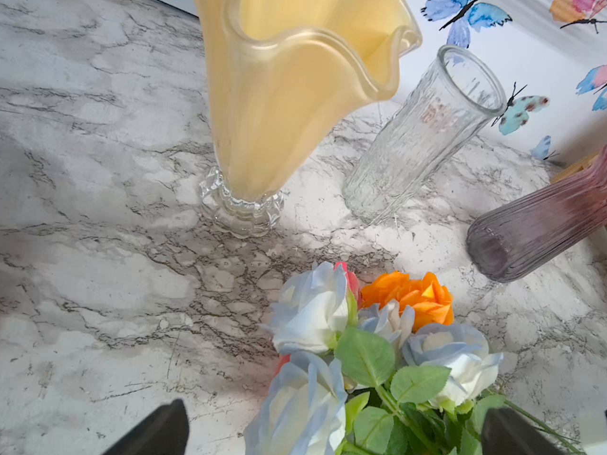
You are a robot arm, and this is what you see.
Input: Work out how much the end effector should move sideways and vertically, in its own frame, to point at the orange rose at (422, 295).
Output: Aligning the claw with the orange rose at (422, 295) in the end effector's frame takes 83 mm to the right and 88 mm down.
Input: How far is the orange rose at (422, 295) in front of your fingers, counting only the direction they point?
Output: 181 mm or so.
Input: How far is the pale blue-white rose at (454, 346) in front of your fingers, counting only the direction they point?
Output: 102 mm or so.
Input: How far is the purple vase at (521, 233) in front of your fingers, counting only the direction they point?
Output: 307 mm or so.
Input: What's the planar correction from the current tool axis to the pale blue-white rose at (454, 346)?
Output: Aligning the claw with the pale blue-white rose at (454, 346) in the gripper's own frame takes 82 mm to the right and 71 mm down.
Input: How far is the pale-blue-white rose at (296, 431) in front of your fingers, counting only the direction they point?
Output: 51 mm or so.
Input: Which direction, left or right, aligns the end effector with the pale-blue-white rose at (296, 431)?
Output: I'm going with left.
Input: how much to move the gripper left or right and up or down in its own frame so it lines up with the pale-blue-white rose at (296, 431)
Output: Go 21 mm to the left and 80 mm down.
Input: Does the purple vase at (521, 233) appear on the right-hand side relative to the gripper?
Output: yep
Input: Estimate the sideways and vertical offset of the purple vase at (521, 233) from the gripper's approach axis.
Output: Aligning the claw with the purple vase at (521, 233) in the gripper frame takes 240 mm to the right and 89 mm down.
